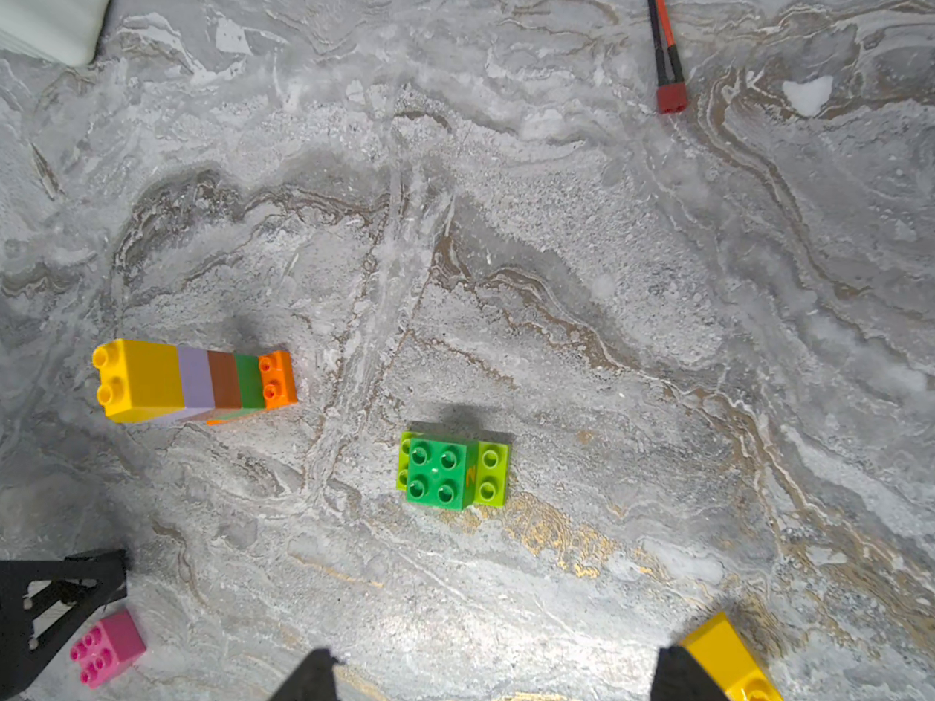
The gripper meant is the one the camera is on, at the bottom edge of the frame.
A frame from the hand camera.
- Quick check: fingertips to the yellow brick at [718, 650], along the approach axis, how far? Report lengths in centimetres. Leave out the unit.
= 9.4
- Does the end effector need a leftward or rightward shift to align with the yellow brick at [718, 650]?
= right
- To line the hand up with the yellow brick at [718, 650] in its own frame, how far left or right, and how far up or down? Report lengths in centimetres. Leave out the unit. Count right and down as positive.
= (9.8, 11.1)
